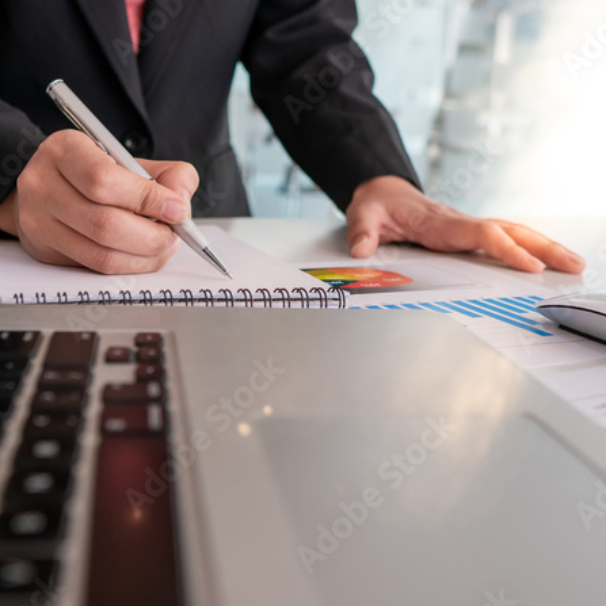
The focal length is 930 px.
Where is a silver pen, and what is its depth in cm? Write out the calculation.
Pixel: (124, 162)
Edges: (52, 82), (231, 278)
Size in the image = sqrt((231 - 52)^2 + (278 - 82)^2) = 265 px
Real size: about 13.9 cm
Distance from the camera = focal length * real size / size in the image = 930 * 13.9 / 265 = 48.8 cm
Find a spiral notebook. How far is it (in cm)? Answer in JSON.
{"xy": [162, 284], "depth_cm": 43.1}
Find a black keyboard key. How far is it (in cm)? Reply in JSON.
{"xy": [132, 556], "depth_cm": 18.4}
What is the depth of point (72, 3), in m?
0.66
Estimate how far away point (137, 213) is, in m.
0.45
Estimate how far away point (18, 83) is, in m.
0.70
